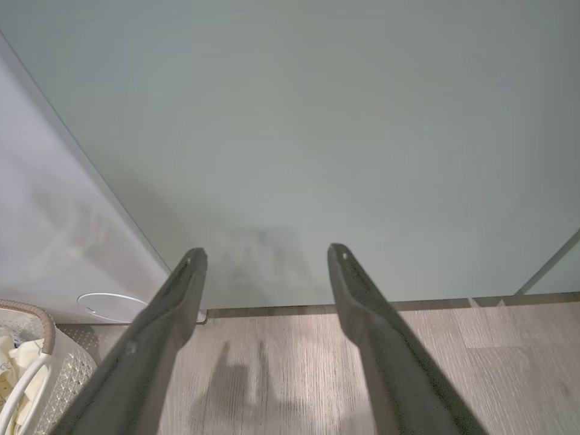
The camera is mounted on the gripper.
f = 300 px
how far apart the point at column 183, row 281 and the point at column 109, row 328
[A] 51.3 centimeters
[B] 33.5 centimeters
[C] 78.7 centimeters
[D] 21.8 centimeters
Answer: A
how far away is the point at column 183, row 281 from the camera in this shot
[A] 8.4 centimeters
[B] 4.1 centimeters
[C] 2.9 centimeters
[D] 5.9 centimeters
Answer: A
Tell me the distance from the camera to the point at column 382, row 233.
[A] 6.3 centimeters
[B] 60.2 centimeters
[C] 28.3 centimeters
[D] 13.3 centimeters
Answer: C
The point at column 443, row 304 to the point at column 382, row 233, how far?
[A] 60.2 centimeters
[B] 28.9 centimeters
[C] 260.9 centimeters
[D] 125.3 centimeters
Answer: B
Tell me how far into the scene the point at column 490, row 164 sits, measured from the camera.
[A] 32.8 centimeters
[B] 22.2 centimeters
[C] 48.4 centimeters
[D] 71.5 centimeters
Answer: B
Identify whichever of the point at column 457, row 57 and the point at column 128, row 373 lies farther from the camera.
[A] the point at column 457, row 57
[B] the point at column 128, row 373
Answer: A
Distance from the point at column 490, row 164 to the point at column 457, row 57?
[A] 5.3 centimeters
[B] 16.5 centimeters
[C] 9.4 centimeters
Answer: C
distance camera the point at column 443, row 304
[A] 29.4 centimeters
[B] 17.6 centimeters
[C] 48.9 centimeters
[D] 10.6 centimeters
Answer: C
